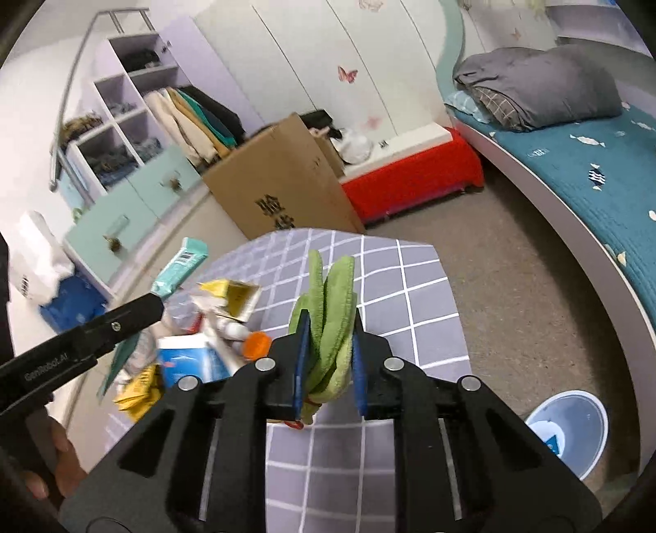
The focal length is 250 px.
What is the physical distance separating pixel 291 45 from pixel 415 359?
5.466 ft

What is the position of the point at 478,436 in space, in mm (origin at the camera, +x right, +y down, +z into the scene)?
(41, 50, 46)

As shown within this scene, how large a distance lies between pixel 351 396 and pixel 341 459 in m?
0.047

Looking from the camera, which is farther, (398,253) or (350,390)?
(398,253)

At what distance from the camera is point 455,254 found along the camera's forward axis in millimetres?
1077

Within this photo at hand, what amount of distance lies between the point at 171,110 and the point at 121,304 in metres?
0.983

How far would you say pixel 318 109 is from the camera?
1.402 metres

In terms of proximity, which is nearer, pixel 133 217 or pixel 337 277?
pixel 337 277

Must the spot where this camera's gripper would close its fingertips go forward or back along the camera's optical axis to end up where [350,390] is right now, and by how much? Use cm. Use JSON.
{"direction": "forward", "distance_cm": 2.9}

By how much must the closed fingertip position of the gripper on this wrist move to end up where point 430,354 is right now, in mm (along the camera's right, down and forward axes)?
(65, 31, 19)

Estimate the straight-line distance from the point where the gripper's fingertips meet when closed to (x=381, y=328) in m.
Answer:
0.070

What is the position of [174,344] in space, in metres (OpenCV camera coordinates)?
(-0.172, 0.101, 0.227)

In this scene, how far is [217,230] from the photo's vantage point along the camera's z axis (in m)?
1.055

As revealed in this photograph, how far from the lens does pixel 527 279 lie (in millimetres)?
774

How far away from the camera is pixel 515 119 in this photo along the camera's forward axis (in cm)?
71.0

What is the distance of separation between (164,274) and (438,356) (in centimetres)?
19.7

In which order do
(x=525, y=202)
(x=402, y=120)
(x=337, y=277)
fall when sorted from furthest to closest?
(x=402, y=120)
(x=525, y=202)
(x=337, y=277)

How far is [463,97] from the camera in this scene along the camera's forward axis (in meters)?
1.083

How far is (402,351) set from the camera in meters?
0.161

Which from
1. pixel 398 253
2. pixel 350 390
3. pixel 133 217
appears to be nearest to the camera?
pixel 350 390

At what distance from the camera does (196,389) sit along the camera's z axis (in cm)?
6.4

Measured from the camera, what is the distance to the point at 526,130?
71.7 centimetres

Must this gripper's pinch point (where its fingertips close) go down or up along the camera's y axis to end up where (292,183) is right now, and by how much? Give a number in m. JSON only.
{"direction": "up", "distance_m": 0.317}

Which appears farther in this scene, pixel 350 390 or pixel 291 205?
pixel 291 205

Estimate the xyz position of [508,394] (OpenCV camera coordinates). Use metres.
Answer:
(0.559, 0.444, 0.548)

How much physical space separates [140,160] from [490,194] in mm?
1803

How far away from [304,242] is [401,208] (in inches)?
46.70
